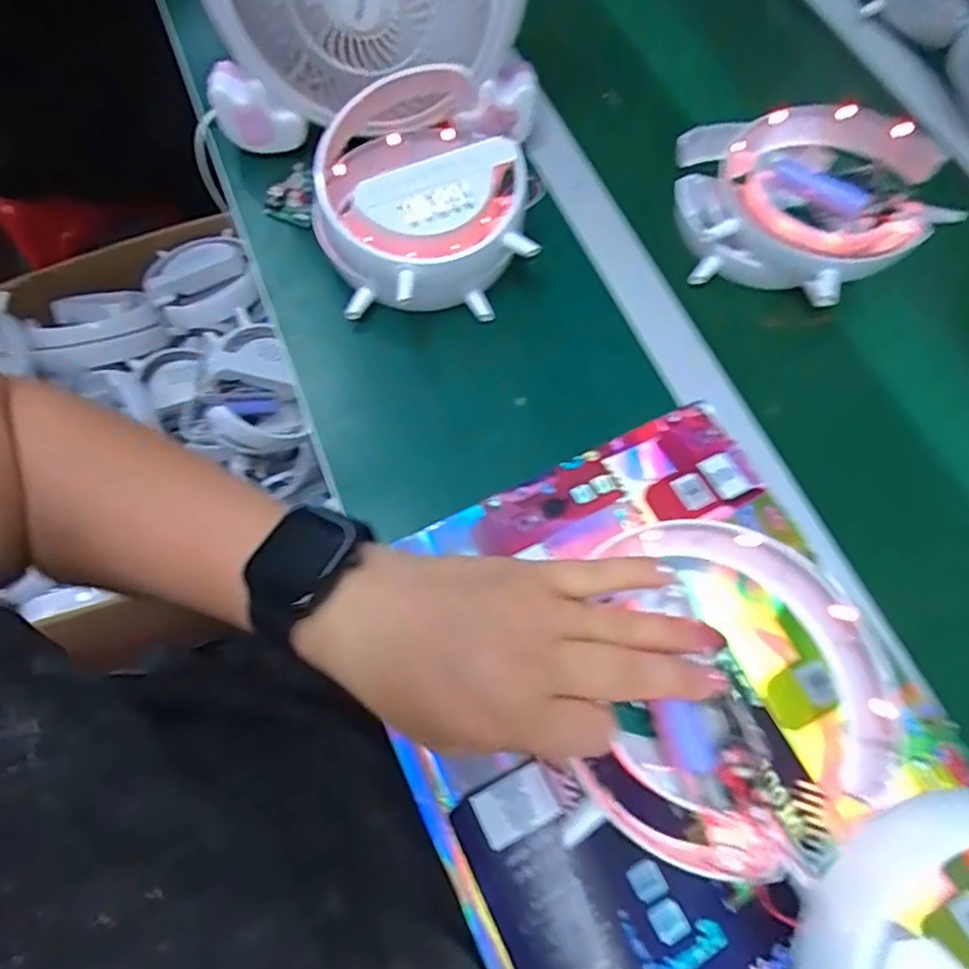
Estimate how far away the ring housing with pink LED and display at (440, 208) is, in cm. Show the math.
Endpoints: (426, 65), (426, 312)
Actual span ≈ 18.3 cm
Span in pixels = 312 − 65 = 247 px
Focal length ≈ 620 px
Distance from the camera = focal length × actual span / span in pixels = 620 × 18.3 / 247 = 45.9 cm
